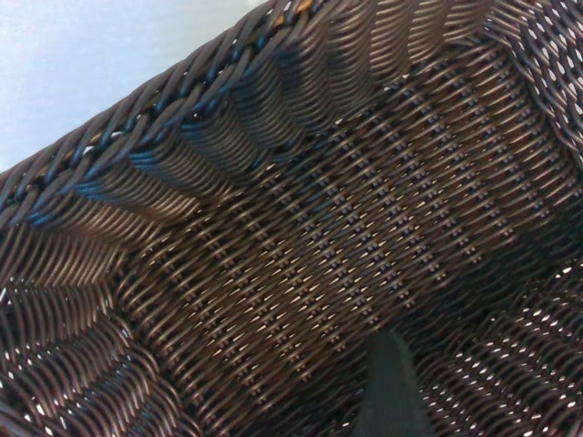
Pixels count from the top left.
Q: Need depth of point [314, 207] from the camera.
A: Roughly 30.3 centimetres.
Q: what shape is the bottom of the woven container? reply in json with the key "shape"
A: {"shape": "rectangle"}
Q: How far does the camera sit from the woven floor at [301, 237]?
A: Roughly 30.5 centimetres.
Q: In the actual world, the woven floor at [301, 237] is how far from point [76, 40]?
A: Roughly 19.0 centimetres.
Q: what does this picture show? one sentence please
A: a close look down into an empty dark brown wicker basket with a braided rim, on a pale surface.
Q: From the viewpoint of this shot, is point [76, 40] under 13 centimetres away? Answer yes or no.
A: No.
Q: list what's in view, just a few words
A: woven basket, pale surface, dark blurry gripper tip
